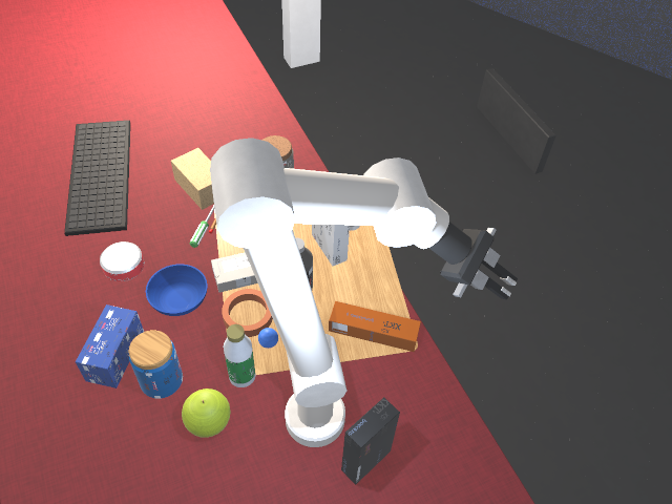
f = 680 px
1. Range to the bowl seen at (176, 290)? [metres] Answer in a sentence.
The depth at the bowl seen at (176, 290) is 1.41 meters.
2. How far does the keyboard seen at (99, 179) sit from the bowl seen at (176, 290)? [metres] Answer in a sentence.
Taking depth into account, the bowl seen at (176, 290) and the keyboard seen at (99, 179) are 0.37 meters apart.
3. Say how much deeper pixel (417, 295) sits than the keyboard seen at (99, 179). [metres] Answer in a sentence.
Depth-wise, pixel (417, 295) exceeds the keyboard seen at (99, 179) by 1.00 meters.
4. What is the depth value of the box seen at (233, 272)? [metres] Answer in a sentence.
The box seen at (233, 272) sits 1.41 meters from the camera.
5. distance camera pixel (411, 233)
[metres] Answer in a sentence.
The distance between the lens and pixel (411, 233) is 0.91 meters.
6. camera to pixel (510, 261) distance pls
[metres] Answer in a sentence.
The distance from the camera to pixel (510, 261) is 2.70 meters.
